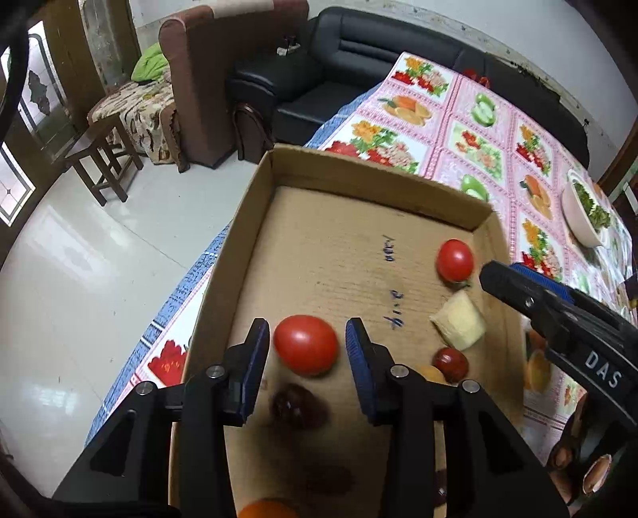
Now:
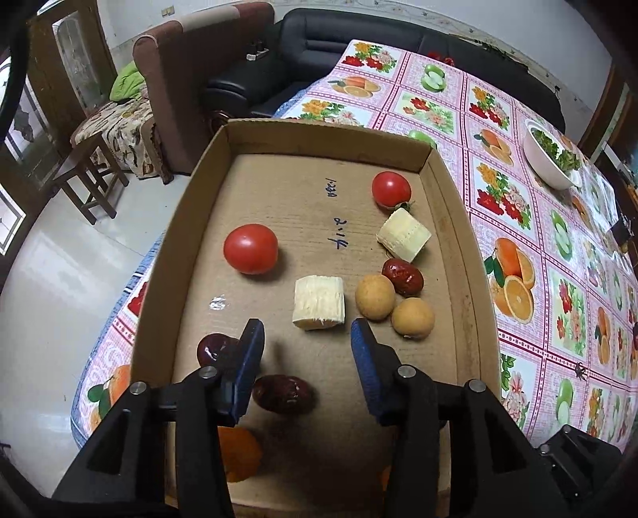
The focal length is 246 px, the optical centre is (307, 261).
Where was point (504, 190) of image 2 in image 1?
[543, 251]
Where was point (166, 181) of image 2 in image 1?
[181, 170]
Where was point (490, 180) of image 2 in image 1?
[533, 239]
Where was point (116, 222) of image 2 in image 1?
[127, 206]
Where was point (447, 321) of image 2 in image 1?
hidden
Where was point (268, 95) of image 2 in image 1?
[298, 94]
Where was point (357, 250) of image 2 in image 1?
[412, 331]
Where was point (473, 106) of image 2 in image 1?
[519, 146]
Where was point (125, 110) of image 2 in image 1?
[145, 92]
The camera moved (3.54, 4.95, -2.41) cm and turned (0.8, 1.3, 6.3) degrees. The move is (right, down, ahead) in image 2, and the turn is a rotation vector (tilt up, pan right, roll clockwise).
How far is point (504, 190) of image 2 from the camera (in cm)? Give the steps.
In image 1: (543, 251)
Lens distortion: too large to triangulate
Depth by eye: about 22.8 cm
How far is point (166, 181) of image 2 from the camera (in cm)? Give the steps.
In image 1: (181, 170)
Lens distortion: too large to triangulate
Depth by eye: about 129.5 cm
